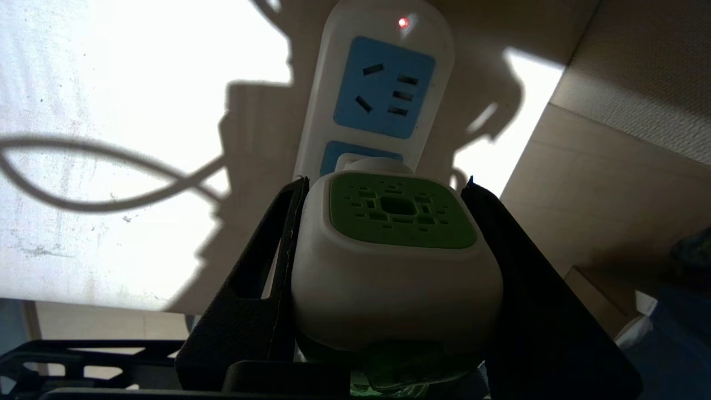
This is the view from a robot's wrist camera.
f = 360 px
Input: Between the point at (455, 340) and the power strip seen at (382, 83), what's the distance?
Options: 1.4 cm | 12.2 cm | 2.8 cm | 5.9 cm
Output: 12.2 cm
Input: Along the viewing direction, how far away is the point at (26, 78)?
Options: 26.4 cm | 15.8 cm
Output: 15.8 cm
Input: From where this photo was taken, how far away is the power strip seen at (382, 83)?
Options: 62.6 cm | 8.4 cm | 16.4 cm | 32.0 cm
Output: 16.4 cm
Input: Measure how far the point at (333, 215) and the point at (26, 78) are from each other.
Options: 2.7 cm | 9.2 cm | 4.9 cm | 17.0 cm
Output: 17.0 cm
